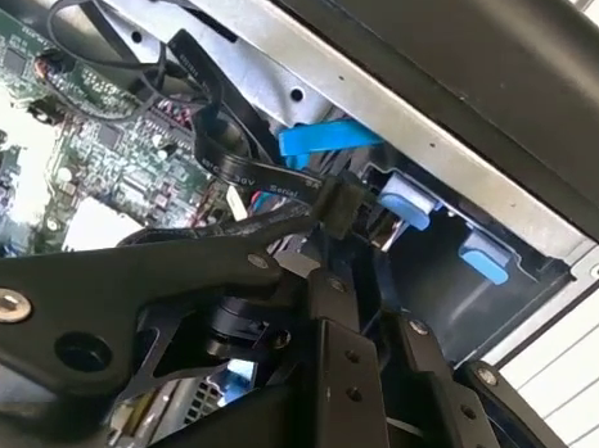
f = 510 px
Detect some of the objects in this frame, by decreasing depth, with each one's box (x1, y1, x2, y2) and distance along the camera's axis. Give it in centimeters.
thin black cable: [37, 56, 153, 125], 28.7 cm
blue plastic clip: [459, 230, 512, 285], 15.2 cm
blue plastic clip: [378, 175, 437, 231], 14.6 cm

